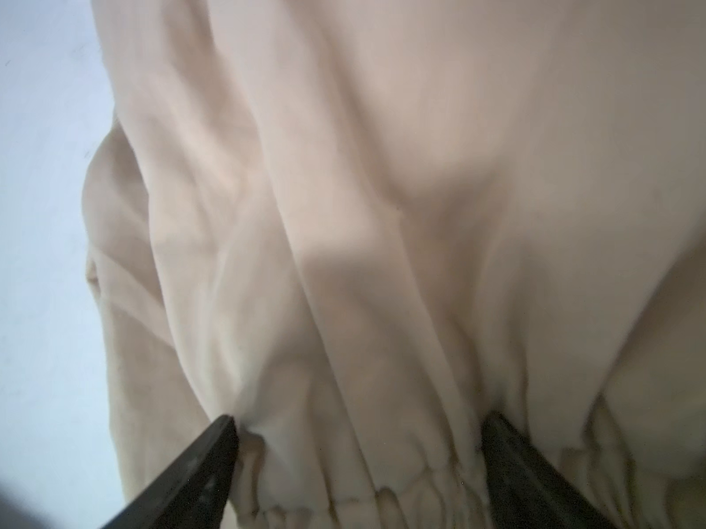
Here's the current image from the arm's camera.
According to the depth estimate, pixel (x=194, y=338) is eleven centimetres from the camera.
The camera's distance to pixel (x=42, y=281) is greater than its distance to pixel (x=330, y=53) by eight centimetres.
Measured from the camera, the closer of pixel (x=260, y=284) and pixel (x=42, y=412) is pixel (x=260, y=284).
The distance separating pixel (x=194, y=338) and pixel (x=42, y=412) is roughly fourteen centimetres.
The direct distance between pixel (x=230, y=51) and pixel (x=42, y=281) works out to eighteen centimetres.
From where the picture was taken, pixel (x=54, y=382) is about seventeen centimetres away.
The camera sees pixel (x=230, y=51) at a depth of ten centimetres.
